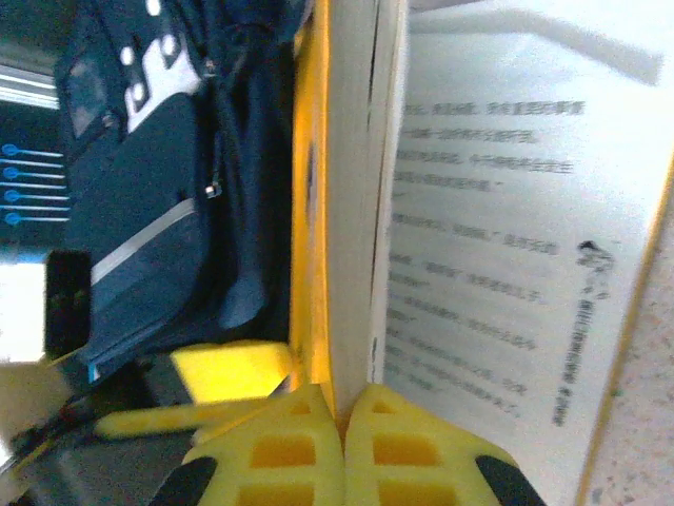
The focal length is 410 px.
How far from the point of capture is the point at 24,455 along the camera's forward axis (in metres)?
0.14

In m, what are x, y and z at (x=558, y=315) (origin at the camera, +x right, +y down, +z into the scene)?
(0.076, 0.020, 0.142)

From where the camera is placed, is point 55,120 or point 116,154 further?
point 55,120

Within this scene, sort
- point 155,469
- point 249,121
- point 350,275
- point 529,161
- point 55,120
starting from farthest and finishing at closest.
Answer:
point 55,120 > point 249,121 > point 529,161 > point 155,469 > point 350,275

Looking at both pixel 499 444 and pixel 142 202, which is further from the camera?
pixel 142 202

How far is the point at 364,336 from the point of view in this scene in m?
0.09

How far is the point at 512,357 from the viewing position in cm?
15.4

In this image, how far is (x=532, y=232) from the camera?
0.484 ft

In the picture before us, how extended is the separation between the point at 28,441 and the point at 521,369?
181 millimetres

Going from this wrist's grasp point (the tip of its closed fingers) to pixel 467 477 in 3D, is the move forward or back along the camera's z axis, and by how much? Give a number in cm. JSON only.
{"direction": "back", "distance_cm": 3.6}

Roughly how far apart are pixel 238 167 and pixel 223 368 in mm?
113

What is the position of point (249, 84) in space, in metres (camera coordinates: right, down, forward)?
(-0.051, -0.098, 0.234)

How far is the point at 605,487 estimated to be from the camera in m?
0.13

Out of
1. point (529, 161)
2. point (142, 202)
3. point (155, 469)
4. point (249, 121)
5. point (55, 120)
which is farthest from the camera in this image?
point (55, 120)

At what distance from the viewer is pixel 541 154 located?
0.14 m

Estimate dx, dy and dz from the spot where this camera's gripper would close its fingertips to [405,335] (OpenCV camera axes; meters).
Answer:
(0.030, 0.002, 0.098)

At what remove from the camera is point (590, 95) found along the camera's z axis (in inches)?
5.22

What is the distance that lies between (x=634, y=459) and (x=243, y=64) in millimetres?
251

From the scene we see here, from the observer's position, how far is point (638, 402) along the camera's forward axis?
0.12 m

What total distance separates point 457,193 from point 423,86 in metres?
0.05

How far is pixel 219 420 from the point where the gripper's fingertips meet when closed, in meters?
0.05

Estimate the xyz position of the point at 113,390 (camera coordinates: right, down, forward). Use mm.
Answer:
(-100, 59, 182)

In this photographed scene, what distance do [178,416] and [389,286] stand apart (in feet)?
0.35

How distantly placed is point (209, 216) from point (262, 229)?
5.2cm

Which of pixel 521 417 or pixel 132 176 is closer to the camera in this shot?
pixel 521 417

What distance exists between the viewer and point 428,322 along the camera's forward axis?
0.596ft

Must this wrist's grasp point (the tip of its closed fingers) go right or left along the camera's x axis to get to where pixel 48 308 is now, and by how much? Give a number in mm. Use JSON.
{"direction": "left", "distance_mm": 109}
